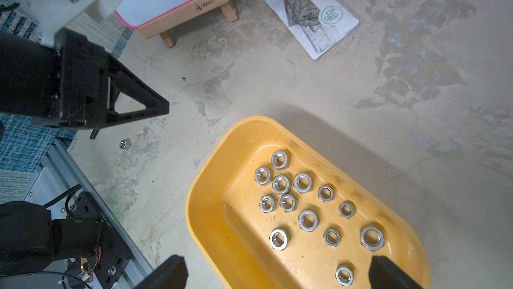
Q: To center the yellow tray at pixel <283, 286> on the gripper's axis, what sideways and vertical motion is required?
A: 7 mm right / 159 mm down
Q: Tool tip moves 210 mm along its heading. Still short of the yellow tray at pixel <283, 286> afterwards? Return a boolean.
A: False
